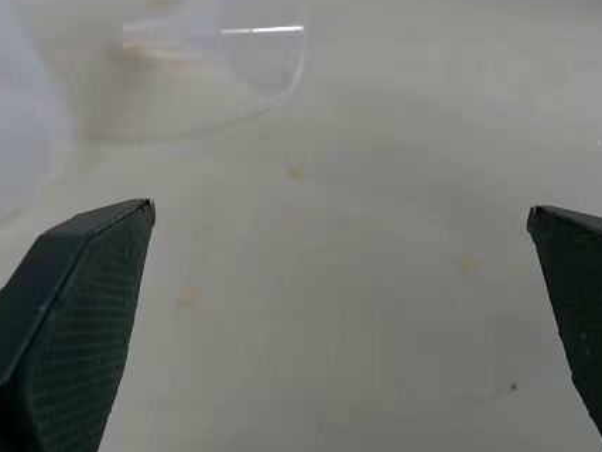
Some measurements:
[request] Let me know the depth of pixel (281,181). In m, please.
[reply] roughly 0.174 m
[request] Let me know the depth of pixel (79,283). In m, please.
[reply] roughly 0.069 m
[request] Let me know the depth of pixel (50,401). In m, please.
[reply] roughly 0.063 m
